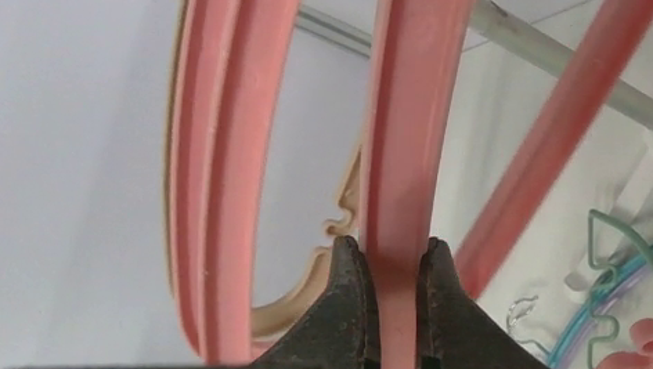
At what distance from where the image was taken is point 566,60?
0.43 m

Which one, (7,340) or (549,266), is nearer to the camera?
(549,266)

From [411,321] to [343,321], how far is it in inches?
0.41

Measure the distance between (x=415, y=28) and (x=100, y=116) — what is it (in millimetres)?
813

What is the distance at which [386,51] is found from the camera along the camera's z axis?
9.9 centimetres

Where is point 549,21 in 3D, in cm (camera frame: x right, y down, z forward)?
(29.2, -21.4, 74.5)

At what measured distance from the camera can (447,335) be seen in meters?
0.09

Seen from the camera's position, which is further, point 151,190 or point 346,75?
point 346,75

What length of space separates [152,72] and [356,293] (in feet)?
2.70

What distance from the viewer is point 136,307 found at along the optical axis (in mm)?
851

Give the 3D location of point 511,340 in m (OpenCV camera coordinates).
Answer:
(0.026, 0.022, 0.081)

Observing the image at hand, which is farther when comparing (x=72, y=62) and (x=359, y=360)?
(x=72, y=62)

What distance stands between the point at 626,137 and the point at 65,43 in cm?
70.6

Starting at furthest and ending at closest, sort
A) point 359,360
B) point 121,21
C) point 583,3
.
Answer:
1. point 121,21
2. point 583,3
3. point 359,360

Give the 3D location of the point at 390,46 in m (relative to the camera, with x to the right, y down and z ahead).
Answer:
(0.011, -0.023, 0.098)

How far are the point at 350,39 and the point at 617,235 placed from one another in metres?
0.57

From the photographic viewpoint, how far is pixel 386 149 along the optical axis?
0.356 feet

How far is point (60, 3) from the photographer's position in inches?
32.68

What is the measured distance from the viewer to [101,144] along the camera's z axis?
2.767 feet

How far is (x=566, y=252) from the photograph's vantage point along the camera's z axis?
1.989ft

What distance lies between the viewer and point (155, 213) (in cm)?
86.5

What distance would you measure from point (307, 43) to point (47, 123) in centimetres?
38.6

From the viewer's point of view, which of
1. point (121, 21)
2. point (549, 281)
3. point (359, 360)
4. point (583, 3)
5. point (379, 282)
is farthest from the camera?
point (121, 21)
